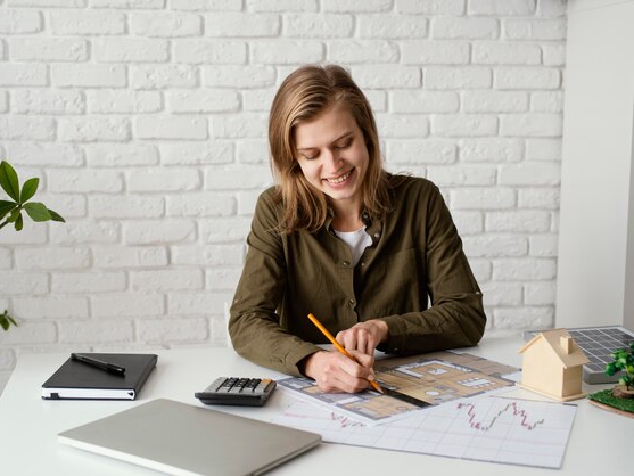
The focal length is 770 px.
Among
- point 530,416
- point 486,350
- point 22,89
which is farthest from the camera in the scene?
point 22,89

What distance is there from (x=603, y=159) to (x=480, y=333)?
1.02 m

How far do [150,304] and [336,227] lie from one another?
2.84 ft

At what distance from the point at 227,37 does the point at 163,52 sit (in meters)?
0.20

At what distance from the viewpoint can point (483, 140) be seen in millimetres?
2480

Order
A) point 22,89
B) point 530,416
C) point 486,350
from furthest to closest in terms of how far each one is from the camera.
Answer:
point 22,89 → point 486,350 → point 530,416

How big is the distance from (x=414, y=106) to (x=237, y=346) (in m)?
1.22

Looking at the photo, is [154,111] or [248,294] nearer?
[248,294]

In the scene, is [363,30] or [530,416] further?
[363,30]

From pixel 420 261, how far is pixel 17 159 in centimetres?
126

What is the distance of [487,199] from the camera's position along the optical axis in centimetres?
249

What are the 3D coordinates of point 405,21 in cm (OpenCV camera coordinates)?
(28, -67, 239)

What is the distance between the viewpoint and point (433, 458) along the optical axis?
0.97m

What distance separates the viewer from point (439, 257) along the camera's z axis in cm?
170

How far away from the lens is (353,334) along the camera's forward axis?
137cm

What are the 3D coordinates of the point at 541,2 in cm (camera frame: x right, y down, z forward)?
(71, -75, 246)

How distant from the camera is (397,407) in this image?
114 centimetres

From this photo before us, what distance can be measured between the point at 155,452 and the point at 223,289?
1.44 meters

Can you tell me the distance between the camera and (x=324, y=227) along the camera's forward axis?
1.70 m

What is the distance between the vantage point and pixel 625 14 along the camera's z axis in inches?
85.9

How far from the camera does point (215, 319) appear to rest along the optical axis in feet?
7.89

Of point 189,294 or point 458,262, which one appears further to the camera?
point 189,294

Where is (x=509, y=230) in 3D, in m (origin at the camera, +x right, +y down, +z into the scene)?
(0.63, -0.02, 2.52)
